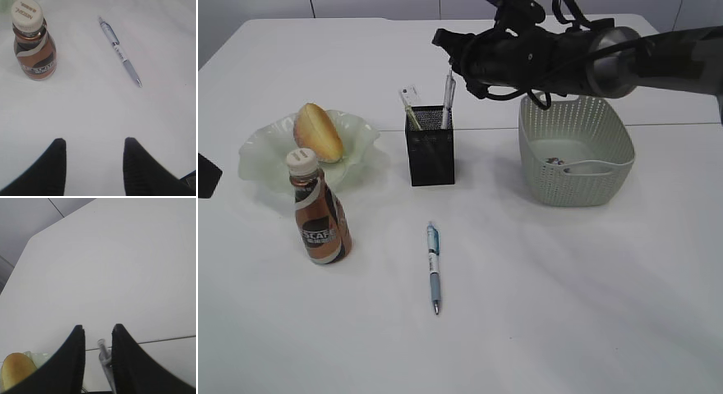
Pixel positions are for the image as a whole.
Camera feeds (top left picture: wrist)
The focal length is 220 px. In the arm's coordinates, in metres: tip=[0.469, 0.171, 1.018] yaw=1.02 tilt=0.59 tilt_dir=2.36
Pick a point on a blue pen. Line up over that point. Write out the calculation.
Blue pen: pixel (120, 52)
Where the gripper would land: (69, 146)
Offset right in the picture ~ 0.089 m
Offset up in the picture ~ 0.167 m
Picture right, in the arm's axes = (cos(yaw), sin(yaw)) = (cos(1.02), sin(1.02)) = (0.523, 0.852)
Picture up, in the arm's axes = (-sin(yaw), cos(yaw)) = (-0.852, 0.523)
Move = offset right * picture right + offset up * picture up = 0.089 * (0.523, 0.852) + 0.167 * (-0.852, 0.523) = (-0.096, 0.163) m
Target = tip + move = (0.469, 0.171) + (-0.096, 0.163) = (0.373, 0.334) m
Distance to move = sqrt((-0.096)**2 + 0.163**2) = 0.189 m
Lined up before moving (within 0.02 m)? 0.189 >= 0.02, so no
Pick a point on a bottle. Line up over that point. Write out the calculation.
Bottle: pixel (33, 43)
Where the gripper would land: (69, 146)
Offset right in the picture ~ -0.053 m
Offset up in the picture ~ 0.122 m
Picture right, in the arm's axes = (cos(yaw), sin(yaw)) = (cos(1.02), sin(1.02)) = (0.523, 0.852)
Picture up, in the arm's axes = (-sin(yaw), cos(yaw)) = (-0.852, 0.523)
Move = offset right * picture right + offset up * picture up = -0.053 * (0.523, 0.852) + 0.122 * (-0.852, 0.523) = (-0.132, 0.019) m
Target = tip + move = (0.469, 0.171) + (-0.132, 0.019) = (0.337, 0.190) m
Distance to move = sqrt((-0.132)**2 + 0.019**2) = 0.133 m
Lined up before moving (within 0.02 m)? 0.133 >= 0.02, so no
